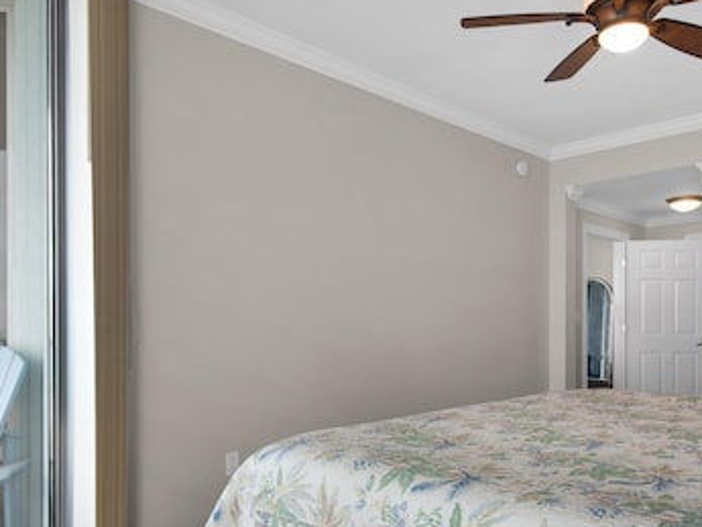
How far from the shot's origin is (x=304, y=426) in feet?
10.3

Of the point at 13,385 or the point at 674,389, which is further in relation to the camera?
the point at 674,389

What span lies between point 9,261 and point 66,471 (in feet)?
2.65

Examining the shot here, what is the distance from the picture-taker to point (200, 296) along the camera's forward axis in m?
2.84

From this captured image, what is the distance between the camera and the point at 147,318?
2676 millimetres

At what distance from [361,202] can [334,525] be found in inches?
96.6

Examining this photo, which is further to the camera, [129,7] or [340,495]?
[129,7]

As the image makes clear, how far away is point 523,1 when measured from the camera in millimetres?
2750

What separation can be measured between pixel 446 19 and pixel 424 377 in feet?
6.91

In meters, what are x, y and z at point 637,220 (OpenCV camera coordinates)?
(3.65, -0.54, 7.14)

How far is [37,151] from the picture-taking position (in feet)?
7.87

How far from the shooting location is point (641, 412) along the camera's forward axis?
2.00m

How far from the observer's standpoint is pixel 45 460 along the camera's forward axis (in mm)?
2308

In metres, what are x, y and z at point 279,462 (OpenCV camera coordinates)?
(-0.17, 0.50, 1.47)

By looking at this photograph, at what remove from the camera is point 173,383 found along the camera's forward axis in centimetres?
272

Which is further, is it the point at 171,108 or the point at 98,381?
the point at 171,108

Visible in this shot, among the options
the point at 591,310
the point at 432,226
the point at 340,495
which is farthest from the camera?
the point at 591,310

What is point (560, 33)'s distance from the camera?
2.97 meters

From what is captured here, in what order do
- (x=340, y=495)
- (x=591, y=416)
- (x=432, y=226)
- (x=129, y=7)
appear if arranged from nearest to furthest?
(x=340, y=495), (x=591, y=416), (x=129, y=7), (x=432, y=226)

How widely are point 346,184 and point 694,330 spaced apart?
3.69 m

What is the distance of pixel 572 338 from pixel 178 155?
11.5ft

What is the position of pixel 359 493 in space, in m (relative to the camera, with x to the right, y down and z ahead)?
(0.02, 0.50, 1.25)

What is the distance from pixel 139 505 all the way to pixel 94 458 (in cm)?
49
